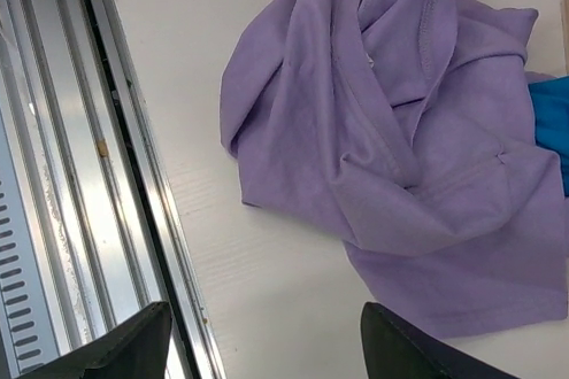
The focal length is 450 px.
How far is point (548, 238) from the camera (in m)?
0.286
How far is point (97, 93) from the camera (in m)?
0.381
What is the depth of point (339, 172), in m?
0.287
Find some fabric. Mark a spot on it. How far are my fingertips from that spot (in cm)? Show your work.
Where the fingertips would meet: pixel (264, 314), depth ≈ 14.9 cm
Fabric: pixel (376, 113), depth ≈ 29.6 cm
Ahead = object depth - fingertip depth = 29.6 - 14.9 = 14.7 cm
Right of the fingertips ≈ 7.2 cm
Down from the fingertips ≈ -11.3 cm
Total distance = √(ahead² + right² + down²) = √(14.7² + 7.2² + (-11.3)²) = 19.9 cm
